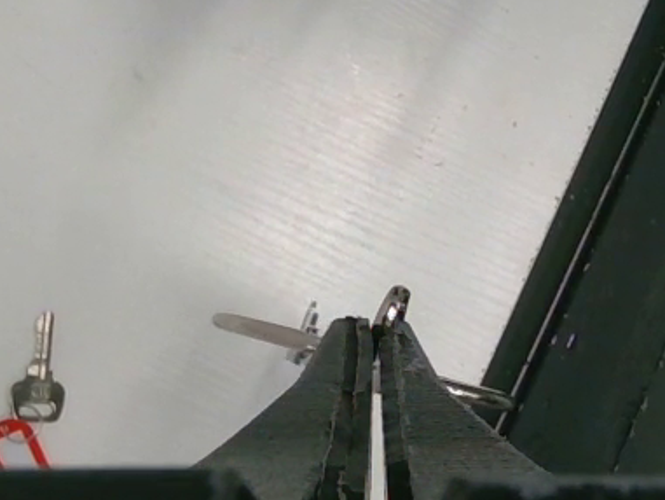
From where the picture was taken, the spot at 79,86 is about 15.3 inches away.
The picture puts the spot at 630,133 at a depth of 16.6 inches.
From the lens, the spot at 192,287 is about 15.2 inches away.
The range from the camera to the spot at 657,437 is 15.8 inches.
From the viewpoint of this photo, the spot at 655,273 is 16.2 inches away.
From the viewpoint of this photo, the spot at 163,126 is 15.4 inches away.
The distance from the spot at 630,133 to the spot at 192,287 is 10.1 inches.
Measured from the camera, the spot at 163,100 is 15.4 inches away.
